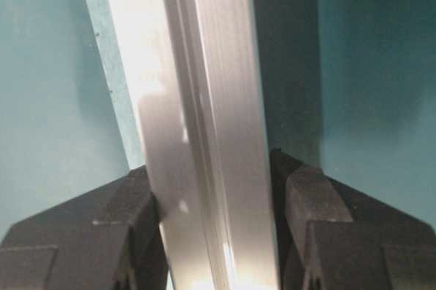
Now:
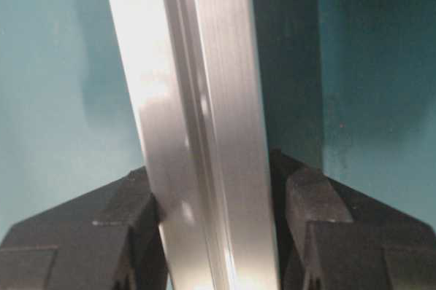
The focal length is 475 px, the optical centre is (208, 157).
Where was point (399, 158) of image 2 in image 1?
[373, 145]
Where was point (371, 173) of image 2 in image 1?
[346, 159]
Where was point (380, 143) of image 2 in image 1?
[355, 130]
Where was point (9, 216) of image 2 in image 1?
out of view
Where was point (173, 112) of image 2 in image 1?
moved
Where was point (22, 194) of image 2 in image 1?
[2, 183]
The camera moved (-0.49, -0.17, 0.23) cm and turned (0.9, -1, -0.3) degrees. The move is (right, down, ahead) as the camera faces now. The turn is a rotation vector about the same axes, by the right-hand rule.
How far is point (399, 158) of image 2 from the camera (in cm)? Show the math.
Match in image 1: (373, 145)
Lens distortion: small
Without the rotation = (373, 145) rotated by (-0.9, 1, 0.3) degrees = (382, 153)
Disparity in x = 382 - 399 = -17 px
Pixels from centre = 382 - 208 = 174 px
Depth = (focal length · move right - pixels from centre · move ahead) / disparity = (475 · (-0.49) - 174 · 0.23) / (-17) = (-232.75 - 40.02) / (-17) = -272.77 / (-17) = 16.0 cm
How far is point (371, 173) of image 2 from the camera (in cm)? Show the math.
Match in image 1: (346, 159)
Lens distortion: small
Without the rotation = (346, 159) rotated by (-0.9, 1, 0.3) degrees = (355, 167)
Disparity in x = 355 - 371 = -16 px
Pixels from centre = 355 - 208 = 147 px
Depth = (focal length · move right - pixels from centre · move ahead) / disparity = (475 · (-0.49) - 147 · 0.23) / (-16) = (-232.75 - 33.81) / (-16) = -266.56 / (-16) = 16.7 cm
